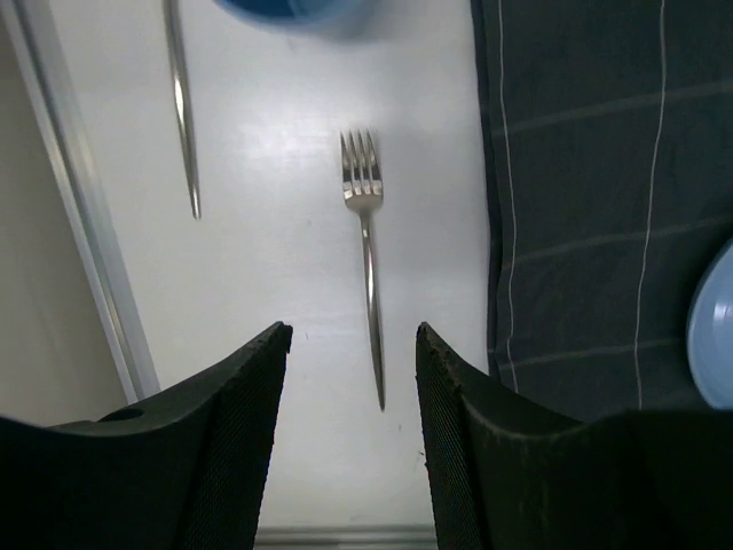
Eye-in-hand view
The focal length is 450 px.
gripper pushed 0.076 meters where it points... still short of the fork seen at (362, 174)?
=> yes
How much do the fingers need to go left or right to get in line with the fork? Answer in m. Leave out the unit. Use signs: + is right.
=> 0.002
